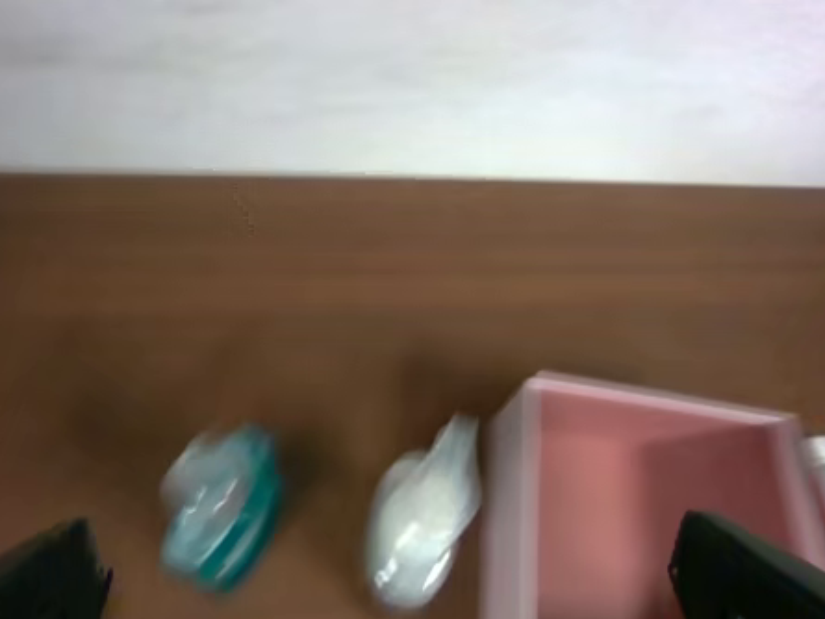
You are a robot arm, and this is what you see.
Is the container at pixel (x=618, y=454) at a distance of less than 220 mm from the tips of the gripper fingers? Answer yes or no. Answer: no
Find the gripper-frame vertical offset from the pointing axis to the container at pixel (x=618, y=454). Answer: down 233 mm
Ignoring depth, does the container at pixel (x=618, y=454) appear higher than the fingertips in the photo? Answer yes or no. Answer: yes
